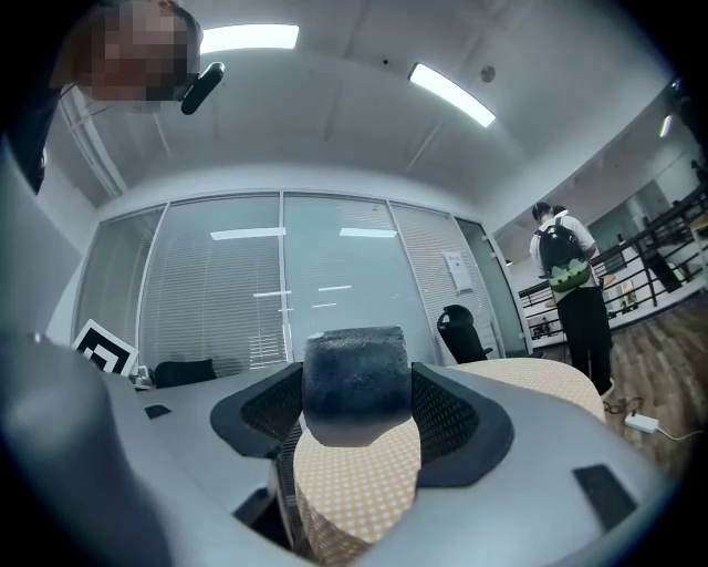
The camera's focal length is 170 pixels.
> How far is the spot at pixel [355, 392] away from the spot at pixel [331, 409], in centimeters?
Somewhere around 1.7 cm.
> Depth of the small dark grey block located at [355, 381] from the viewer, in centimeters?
It's 8.1 cm away.
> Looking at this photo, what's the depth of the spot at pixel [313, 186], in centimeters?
About 143.7 cm from the camera.
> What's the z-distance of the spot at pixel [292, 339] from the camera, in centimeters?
Estimated at 95.4 cm.
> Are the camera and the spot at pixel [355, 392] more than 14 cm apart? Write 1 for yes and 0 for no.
0
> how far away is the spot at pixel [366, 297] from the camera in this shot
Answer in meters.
It's about 1.208 m away.
